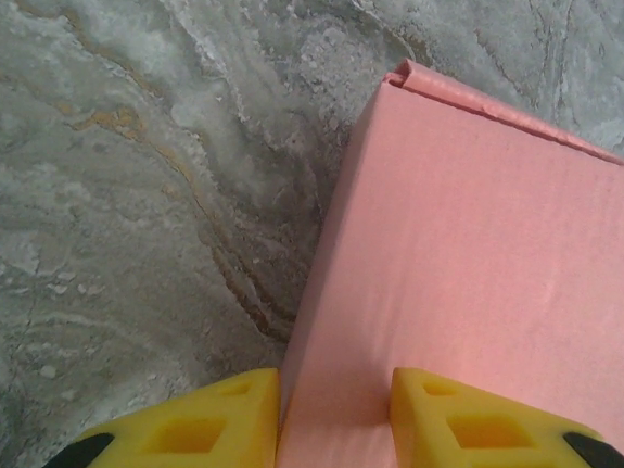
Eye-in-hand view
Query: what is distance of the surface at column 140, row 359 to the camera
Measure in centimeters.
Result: That's 10.2 centimeters.
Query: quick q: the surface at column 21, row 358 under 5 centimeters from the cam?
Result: no
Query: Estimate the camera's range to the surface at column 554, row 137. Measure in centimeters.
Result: Estimated at 11.1 centimeters.
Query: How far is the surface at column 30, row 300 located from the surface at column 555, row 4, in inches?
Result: Around 12.1 inches.
